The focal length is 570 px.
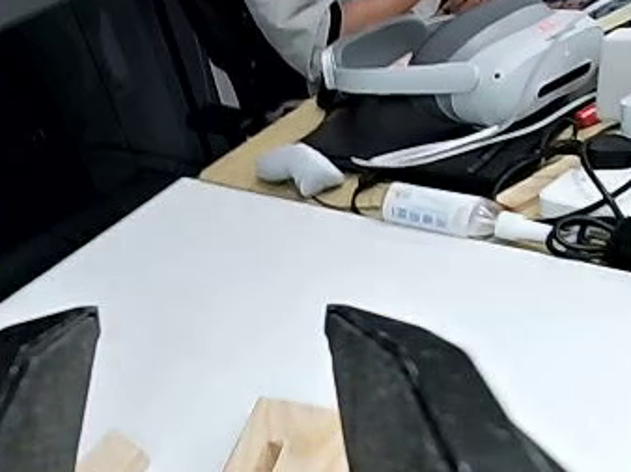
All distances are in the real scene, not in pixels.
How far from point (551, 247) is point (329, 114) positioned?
44.3 centimetres

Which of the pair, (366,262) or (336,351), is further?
(366,262)

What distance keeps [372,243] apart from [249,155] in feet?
1.065

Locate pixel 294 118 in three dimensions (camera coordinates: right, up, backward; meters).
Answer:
(-0.035, 0.177, -0.886)

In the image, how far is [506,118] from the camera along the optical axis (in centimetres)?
59.7

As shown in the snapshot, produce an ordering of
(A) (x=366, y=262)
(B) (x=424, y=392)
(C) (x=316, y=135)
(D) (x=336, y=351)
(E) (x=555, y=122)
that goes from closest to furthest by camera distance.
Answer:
(B) (x=424, y=392)
(D) (x=336, y=351)
(A) (x=366, y=262)
(E) (x=555, y=122)
(C) (x=316, y=135)

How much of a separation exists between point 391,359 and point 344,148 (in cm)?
63.1

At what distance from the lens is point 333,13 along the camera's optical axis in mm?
1109

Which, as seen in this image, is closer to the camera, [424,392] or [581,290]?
[424,392]

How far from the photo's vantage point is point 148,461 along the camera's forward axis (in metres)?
0.374

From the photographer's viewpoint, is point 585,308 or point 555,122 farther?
point 555,122

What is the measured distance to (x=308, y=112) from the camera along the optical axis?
89.2cm

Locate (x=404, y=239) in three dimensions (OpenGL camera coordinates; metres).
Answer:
(0.078, -0.005, -0.541)

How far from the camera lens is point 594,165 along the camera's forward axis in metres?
0.530

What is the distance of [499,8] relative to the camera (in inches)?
24.19

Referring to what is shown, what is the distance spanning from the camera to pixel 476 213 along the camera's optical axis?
514 mm

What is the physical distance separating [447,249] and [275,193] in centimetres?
25.0

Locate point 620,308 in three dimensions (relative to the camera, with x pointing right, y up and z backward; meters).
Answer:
(0.200, -0.051, -0.420)

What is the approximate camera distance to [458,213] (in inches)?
20.38

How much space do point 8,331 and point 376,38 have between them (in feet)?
2.536

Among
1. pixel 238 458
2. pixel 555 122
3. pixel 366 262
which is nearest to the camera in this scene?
pixel 238 458

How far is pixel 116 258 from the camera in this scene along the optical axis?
64.4cm

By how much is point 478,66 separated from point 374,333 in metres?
0.550
